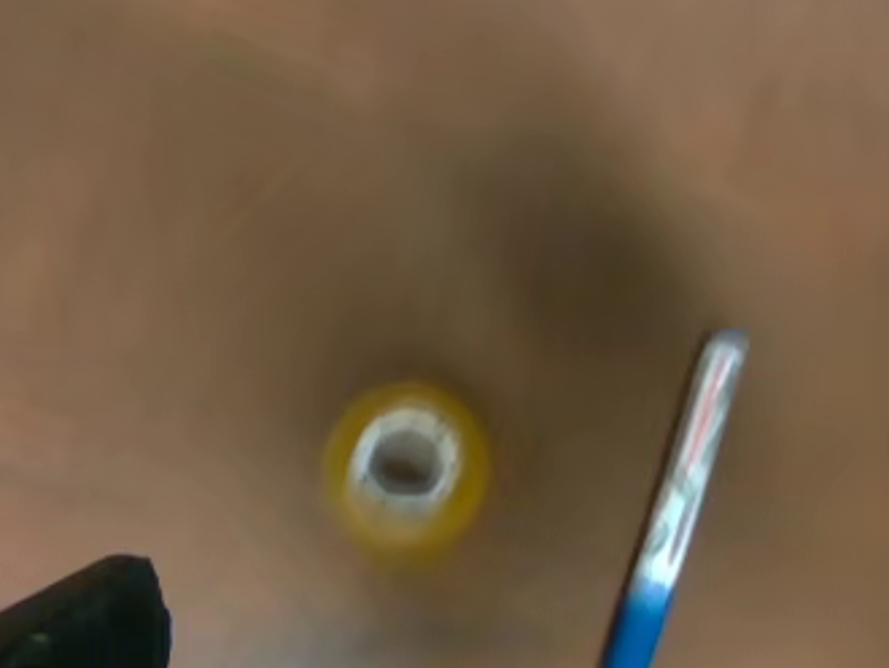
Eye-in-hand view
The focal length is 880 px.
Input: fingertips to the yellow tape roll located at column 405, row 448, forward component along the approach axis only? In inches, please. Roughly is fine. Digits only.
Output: 7
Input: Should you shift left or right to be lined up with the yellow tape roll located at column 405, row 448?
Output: left
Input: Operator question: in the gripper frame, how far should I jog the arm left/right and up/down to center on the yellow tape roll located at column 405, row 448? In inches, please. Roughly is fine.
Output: left 2, down 4
